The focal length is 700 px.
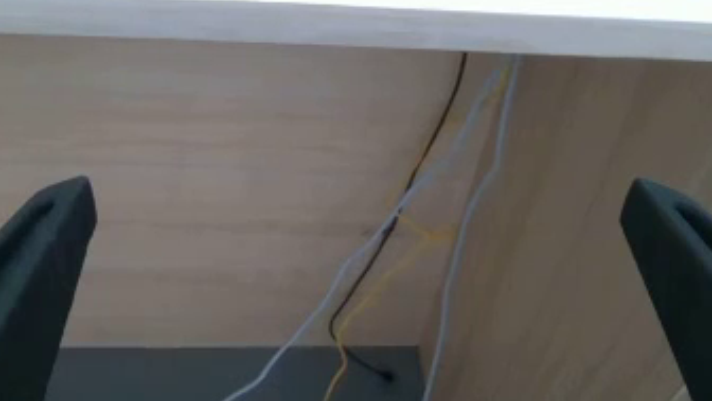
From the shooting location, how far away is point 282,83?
799mm

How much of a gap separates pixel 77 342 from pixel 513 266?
28.62 inches

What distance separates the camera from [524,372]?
778mm

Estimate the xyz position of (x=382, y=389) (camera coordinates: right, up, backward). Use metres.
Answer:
(0.039, -0.306, -1.124)

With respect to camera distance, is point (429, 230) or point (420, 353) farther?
point (420, 353)

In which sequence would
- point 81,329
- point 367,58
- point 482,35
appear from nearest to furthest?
1. point 482,35
2. point 367,58
3. point 81,329

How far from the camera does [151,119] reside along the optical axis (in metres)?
0.813

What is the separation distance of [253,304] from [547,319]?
1.668 feet

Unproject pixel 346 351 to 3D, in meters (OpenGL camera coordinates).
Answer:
(-0.020, -0.252, -1.157)

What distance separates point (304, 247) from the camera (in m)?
0.999

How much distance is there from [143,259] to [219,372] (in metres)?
0.245

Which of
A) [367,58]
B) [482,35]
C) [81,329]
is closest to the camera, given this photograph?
[482,35]

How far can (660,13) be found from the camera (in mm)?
294

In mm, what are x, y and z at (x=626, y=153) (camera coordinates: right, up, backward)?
(220, 37, -590)

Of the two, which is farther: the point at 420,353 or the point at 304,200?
the point at 420,353

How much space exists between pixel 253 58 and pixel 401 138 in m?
0.214

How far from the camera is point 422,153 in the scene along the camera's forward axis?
2.932ft

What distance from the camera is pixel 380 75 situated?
0.804 m

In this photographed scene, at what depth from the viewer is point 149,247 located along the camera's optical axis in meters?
0.968

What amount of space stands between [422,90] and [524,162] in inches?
5.67

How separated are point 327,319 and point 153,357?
0.955 feet

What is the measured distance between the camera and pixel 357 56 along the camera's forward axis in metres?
0.787
